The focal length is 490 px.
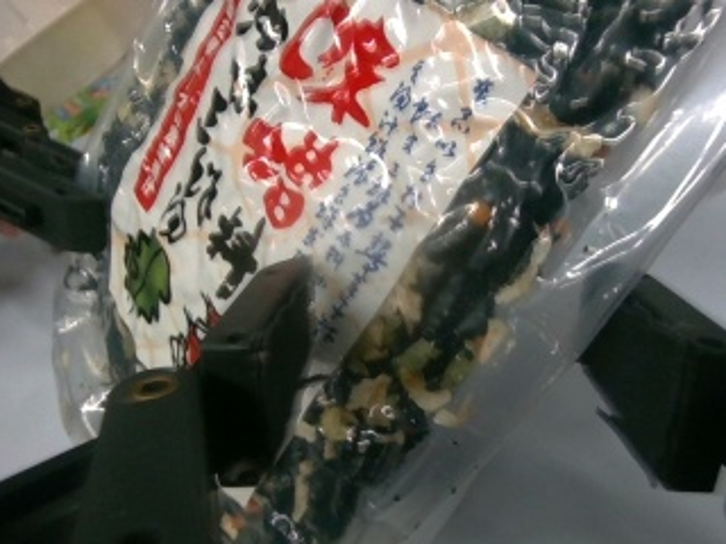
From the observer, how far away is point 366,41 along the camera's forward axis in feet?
0.376

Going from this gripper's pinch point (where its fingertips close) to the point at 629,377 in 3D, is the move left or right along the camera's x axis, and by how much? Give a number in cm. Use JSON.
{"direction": "right", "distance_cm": 2.7}

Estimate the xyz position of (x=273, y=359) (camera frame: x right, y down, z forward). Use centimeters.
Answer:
(-1.3, 1.3, 7.6)

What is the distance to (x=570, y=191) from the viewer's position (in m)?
0.090

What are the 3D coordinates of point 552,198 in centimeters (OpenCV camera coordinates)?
(3.7, -1.4, 9.3)

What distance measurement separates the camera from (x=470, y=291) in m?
0.101

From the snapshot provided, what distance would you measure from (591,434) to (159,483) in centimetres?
14.3

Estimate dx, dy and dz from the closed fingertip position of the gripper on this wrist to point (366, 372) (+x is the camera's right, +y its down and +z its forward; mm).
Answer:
(-16, 15, 2)

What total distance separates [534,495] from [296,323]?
0.108 metres

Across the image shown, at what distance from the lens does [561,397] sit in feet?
0.538

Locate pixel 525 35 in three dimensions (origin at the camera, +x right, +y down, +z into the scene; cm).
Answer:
(3.3, -4.8, 9.7)

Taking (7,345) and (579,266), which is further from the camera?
(7,345)

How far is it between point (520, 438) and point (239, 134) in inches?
5.08

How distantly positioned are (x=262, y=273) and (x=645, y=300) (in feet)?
0.223

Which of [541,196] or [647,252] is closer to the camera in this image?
[647,252]

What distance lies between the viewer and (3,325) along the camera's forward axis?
0.268 meters

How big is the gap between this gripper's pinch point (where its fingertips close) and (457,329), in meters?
0.010

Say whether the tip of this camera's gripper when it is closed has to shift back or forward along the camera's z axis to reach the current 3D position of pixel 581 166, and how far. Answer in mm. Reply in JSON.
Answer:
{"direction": "back", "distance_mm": 22}

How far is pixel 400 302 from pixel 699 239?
0.466 feet

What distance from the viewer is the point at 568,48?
0.304ft

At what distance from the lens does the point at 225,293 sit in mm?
135

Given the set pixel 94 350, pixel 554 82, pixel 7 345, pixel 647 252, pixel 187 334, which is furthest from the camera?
pixel 7 345

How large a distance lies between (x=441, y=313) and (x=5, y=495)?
0.076 meters

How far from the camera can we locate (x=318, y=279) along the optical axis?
12.0 centimetres

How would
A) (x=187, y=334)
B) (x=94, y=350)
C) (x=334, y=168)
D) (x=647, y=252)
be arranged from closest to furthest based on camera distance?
(x=647, y=252)
(x=334, y=168)
(x=187, y=334)
(x=94, y=350)

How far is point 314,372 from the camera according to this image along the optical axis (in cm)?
11.7

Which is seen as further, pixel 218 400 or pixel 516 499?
pixel 516 499
